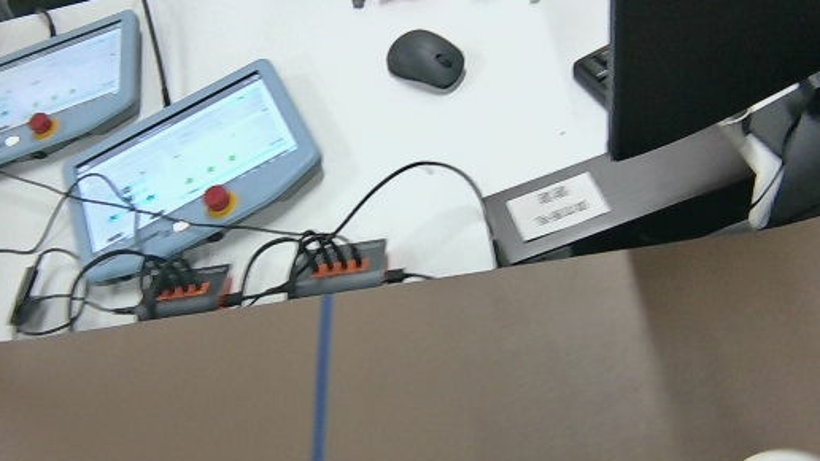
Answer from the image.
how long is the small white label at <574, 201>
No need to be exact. ~3 inches.
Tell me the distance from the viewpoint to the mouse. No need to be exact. ~34 inches.
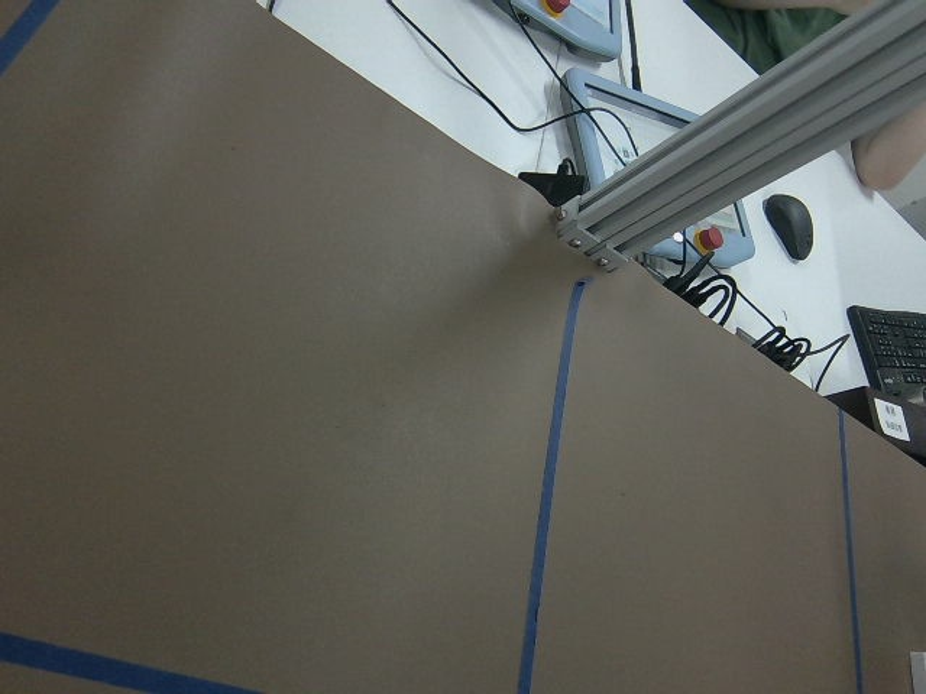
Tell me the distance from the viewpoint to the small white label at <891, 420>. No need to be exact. ~36 inches.
